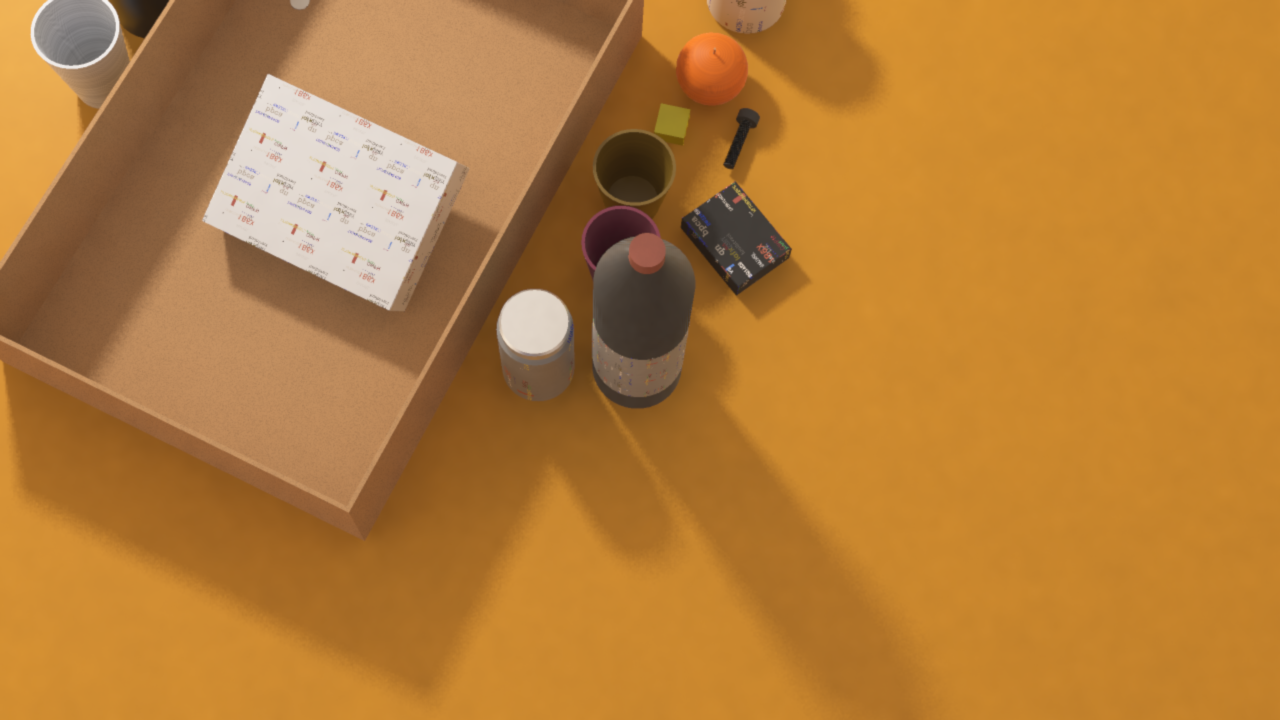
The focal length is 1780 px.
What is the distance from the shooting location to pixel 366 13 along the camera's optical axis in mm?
1862

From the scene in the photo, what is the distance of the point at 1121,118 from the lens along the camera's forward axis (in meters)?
1.853

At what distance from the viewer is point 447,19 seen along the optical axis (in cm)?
186.2

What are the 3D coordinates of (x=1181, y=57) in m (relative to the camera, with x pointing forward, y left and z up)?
(1.877, -0.570, 0.318)

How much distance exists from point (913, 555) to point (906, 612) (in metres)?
0.056

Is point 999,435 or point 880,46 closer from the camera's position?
point 999,435

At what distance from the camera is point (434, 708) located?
1.647 metres

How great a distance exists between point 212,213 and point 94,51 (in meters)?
0.244

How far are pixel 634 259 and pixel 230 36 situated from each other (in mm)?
628

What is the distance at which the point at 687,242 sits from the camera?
5.894 ft

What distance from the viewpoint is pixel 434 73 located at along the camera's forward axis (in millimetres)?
1843

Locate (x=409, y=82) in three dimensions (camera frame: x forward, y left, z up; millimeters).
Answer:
(1839, 237, 286)

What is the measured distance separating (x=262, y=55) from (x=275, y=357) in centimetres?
32.9

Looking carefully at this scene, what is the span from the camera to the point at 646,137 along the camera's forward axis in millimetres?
1747

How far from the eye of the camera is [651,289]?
1487 mm

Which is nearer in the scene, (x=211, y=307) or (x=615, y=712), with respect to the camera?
(x=615, y=712)

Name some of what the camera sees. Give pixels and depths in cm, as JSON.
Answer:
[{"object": "box", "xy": [335, 194], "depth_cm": 171.3}]

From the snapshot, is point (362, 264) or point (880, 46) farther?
point (880, 46)
